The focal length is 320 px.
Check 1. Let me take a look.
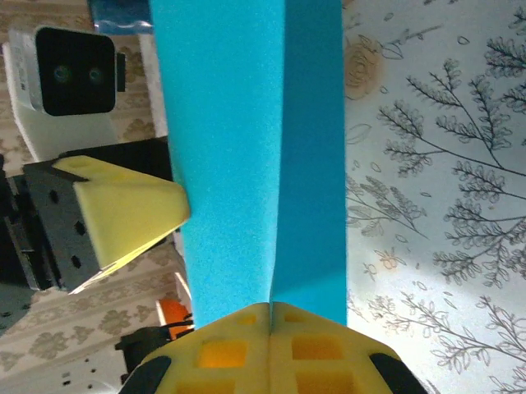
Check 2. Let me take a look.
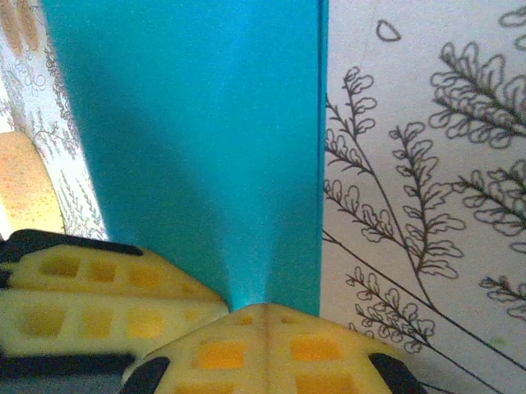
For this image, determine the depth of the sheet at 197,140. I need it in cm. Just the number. 9.0
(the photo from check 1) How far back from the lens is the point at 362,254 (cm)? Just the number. 18.3
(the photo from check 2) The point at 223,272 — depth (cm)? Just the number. 10.2
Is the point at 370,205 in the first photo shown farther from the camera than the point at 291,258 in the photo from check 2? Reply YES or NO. YES
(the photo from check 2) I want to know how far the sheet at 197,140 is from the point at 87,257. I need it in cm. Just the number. 5.2
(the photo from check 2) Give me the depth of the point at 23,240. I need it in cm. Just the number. 9.7
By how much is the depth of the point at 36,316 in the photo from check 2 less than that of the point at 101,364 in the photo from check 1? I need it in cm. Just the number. 33.6
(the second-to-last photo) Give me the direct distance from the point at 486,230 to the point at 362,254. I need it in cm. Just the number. 7.3
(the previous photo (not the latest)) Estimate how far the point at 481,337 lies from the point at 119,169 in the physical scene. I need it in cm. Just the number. 16.7
